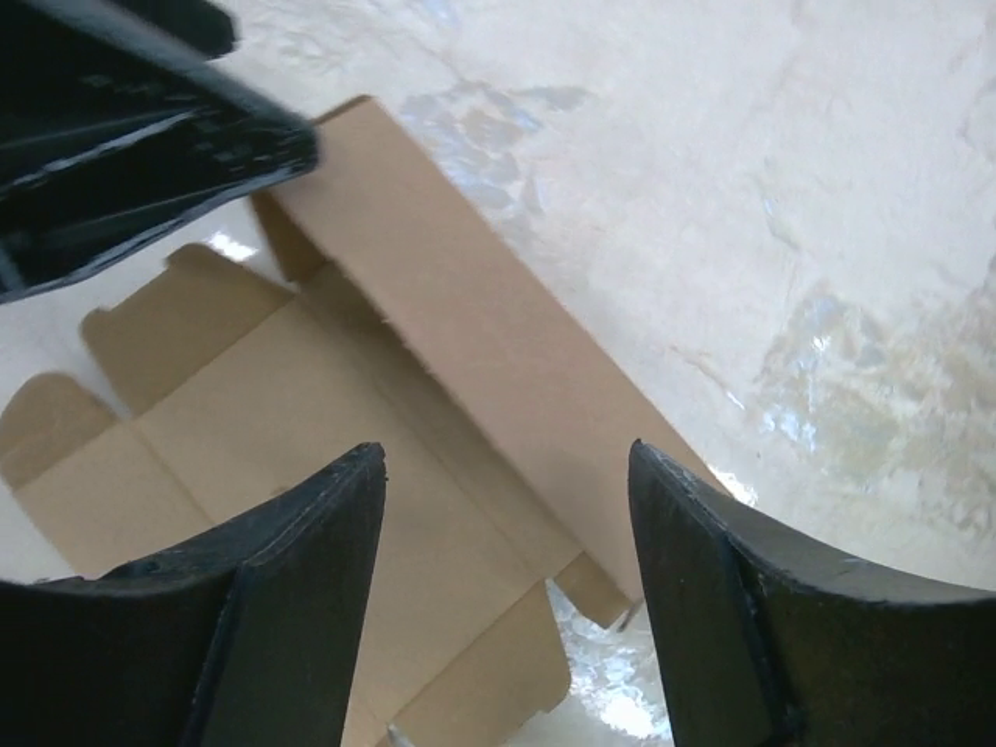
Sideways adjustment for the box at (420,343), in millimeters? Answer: left by 25 millimeters
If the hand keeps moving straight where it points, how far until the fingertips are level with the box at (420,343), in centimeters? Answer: approximately 4.3 centimeters
